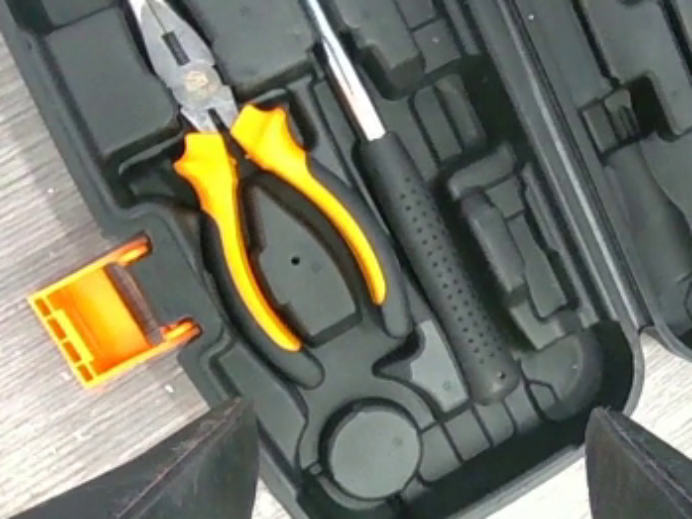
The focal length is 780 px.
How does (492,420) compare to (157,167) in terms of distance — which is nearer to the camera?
(157,167)

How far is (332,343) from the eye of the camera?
0.930 ft

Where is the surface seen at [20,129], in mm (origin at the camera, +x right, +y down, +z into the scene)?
(-106, -42, 274)

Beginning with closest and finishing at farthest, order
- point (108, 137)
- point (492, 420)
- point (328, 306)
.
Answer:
point (108, 137) < point (328, 306) < point (492, 420)

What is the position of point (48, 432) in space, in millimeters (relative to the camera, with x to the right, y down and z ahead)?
(-103, 61, 278)

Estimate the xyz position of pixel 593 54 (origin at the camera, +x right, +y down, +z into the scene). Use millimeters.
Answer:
(91, -75, 286)

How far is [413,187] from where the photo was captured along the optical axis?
0.274 m

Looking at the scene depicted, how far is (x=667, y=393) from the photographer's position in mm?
325

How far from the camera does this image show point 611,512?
0.400ft

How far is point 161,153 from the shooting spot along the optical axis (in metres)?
0.261

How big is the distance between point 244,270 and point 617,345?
14.2cm

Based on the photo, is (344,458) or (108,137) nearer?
(108,137)

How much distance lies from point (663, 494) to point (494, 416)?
0.207 meters

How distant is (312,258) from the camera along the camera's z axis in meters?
0.271

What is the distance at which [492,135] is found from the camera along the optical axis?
29.1cm

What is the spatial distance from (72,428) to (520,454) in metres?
0.165

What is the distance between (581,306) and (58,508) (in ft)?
0.744

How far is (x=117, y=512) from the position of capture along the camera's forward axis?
3.60 inches

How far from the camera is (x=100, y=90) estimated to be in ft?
0.822

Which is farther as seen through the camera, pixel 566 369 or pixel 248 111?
pixel 566 369

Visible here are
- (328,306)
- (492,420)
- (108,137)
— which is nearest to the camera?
(108,137)

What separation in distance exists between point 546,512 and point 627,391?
69mm

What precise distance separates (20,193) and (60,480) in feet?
0.328
